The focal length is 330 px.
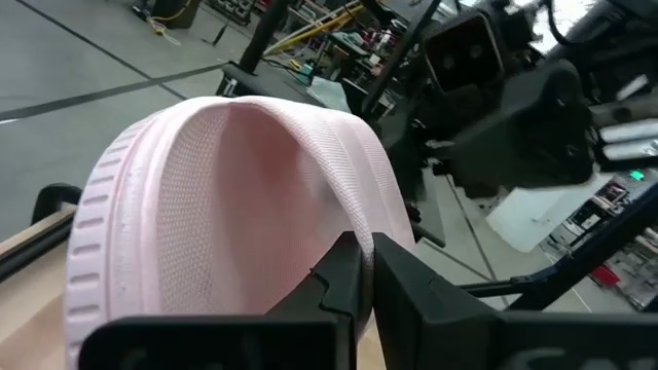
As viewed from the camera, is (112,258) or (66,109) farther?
(66,109)

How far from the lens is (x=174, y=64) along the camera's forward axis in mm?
3118

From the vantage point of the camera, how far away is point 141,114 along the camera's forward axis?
7.338ft

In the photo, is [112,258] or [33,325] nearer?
[112,258]

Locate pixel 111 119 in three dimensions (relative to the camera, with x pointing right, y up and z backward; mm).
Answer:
(-1356, 422, -2029)

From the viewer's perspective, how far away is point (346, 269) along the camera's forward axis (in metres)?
0.076

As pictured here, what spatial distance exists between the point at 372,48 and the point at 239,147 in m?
4.175

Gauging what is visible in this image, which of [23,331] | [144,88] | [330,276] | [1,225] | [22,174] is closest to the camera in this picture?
[330,276]

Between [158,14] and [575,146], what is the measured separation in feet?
14.735

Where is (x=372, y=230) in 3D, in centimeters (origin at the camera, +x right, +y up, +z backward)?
(1.2, -1.2, -9.6)

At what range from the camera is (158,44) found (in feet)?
10.710

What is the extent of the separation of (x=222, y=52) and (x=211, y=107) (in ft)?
14.774

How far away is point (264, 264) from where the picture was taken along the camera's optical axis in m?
0.144

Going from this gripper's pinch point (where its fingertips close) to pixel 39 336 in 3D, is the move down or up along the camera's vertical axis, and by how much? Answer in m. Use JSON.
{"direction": "down", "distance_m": 0.134}

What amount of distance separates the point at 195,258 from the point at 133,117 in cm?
244.4

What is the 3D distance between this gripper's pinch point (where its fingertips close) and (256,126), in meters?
0.060

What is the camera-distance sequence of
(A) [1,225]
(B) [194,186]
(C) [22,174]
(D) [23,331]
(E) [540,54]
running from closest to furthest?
1. (B) [194,186]
2. (E) [540,54]
3. (D) [23,331]
4. (A) [1,225]
5. (C) [22,174]

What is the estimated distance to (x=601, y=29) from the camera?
0.642ft

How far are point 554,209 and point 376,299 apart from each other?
4133 millimetres

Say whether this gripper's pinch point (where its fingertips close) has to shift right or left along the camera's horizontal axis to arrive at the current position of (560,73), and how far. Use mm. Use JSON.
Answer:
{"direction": "right", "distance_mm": 92}

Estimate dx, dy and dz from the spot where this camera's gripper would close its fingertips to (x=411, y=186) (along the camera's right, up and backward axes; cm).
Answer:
(3.8, 2.0, -9.3)

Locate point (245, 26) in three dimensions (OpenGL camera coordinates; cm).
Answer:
(-148.6, 277.5, -566.3)

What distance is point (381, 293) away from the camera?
3.22 inches

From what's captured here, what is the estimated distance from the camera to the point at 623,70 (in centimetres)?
16.1

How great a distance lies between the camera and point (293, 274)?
0.145 metres

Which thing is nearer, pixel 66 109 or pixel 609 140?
pixel 609 140

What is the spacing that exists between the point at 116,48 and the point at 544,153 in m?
3.413
